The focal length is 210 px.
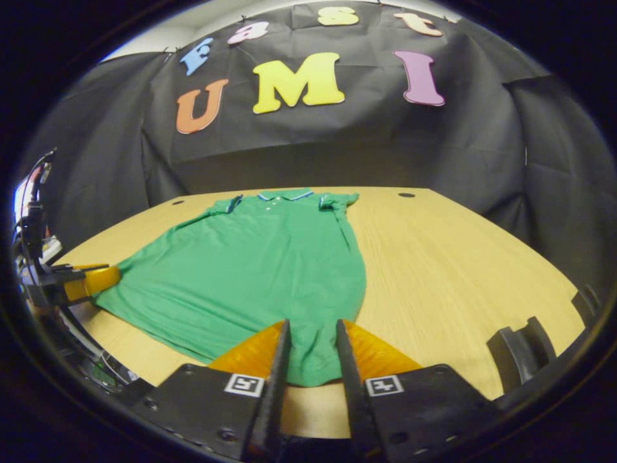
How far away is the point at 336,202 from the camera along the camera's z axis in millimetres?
452

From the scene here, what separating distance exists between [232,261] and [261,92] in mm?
764

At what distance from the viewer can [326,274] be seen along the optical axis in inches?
9.10

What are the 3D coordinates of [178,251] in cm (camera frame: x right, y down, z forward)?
(-21.9, 3.5, 29.6)

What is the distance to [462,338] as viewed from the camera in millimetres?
115

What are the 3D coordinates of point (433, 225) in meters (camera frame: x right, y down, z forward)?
(0.244, -0.015, 0.350)

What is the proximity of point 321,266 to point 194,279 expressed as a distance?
0.16 metres

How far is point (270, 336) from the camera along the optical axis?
0.373 ft

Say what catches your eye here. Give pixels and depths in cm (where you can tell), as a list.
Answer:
- shirt [250,263]: 26.1 cm
- black bracket [520,341]

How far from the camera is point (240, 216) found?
0.45 m

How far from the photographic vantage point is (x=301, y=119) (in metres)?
0.63

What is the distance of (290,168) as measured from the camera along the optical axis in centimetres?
73.1

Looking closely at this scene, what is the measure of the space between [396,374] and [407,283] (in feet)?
0.52

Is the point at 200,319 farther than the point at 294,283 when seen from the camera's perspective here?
No

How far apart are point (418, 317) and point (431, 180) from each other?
26.88 inches

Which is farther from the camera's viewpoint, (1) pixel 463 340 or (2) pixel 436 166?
(2) pixel 436 166

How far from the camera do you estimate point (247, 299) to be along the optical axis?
19.4 cm

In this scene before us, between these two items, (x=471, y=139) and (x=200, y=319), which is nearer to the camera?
(x=200, y=319)
